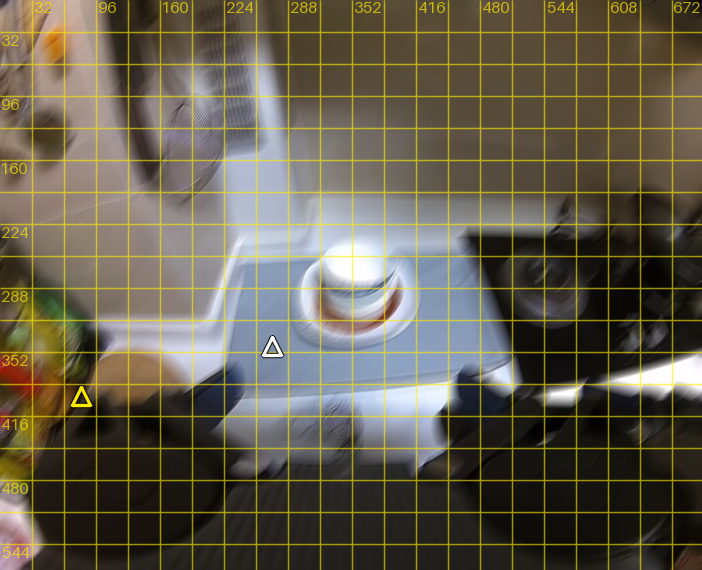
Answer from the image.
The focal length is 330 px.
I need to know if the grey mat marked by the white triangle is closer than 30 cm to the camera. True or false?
false
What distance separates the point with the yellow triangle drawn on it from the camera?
46 cm
